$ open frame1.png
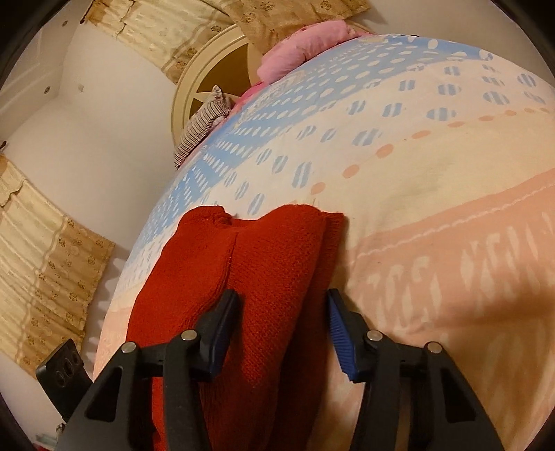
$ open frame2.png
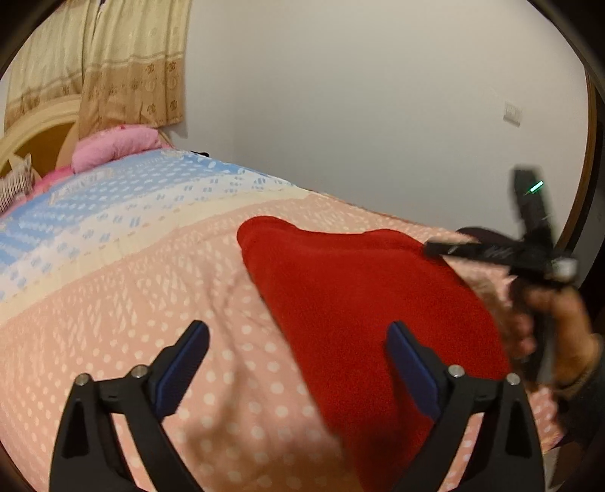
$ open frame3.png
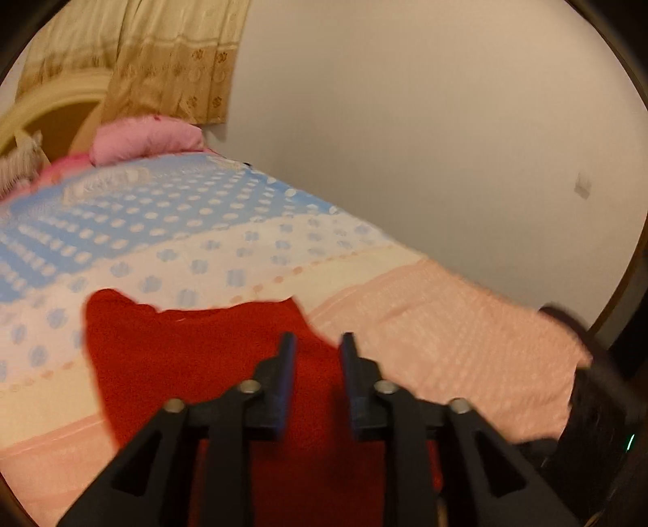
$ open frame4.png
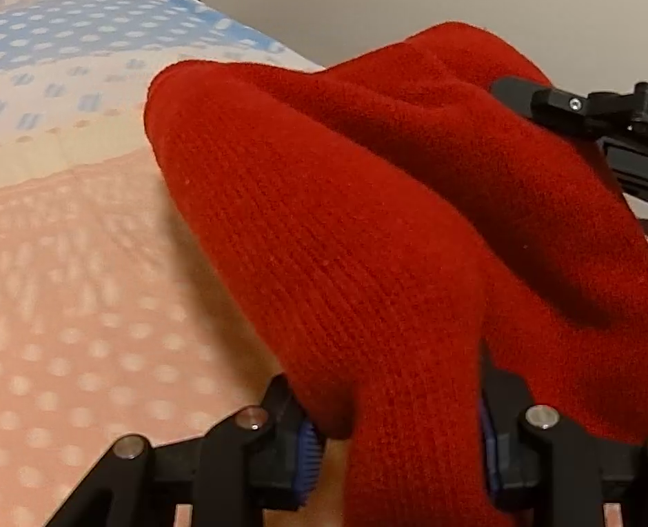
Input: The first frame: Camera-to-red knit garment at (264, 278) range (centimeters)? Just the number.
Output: 10.7
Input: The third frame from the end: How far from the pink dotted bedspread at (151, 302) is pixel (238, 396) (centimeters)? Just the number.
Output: 15.6
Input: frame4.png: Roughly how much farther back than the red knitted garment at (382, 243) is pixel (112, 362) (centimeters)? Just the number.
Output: 8.7
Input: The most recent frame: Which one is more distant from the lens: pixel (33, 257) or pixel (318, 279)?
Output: pixel (33, 257)
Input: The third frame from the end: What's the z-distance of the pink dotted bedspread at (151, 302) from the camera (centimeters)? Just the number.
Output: 23.2
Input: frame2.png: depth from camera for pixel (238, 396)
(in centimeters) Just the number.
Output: 15.8
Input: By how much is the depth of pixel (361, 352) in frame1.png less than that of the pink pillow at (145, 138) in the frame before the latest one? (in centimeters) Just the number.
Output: 67.3
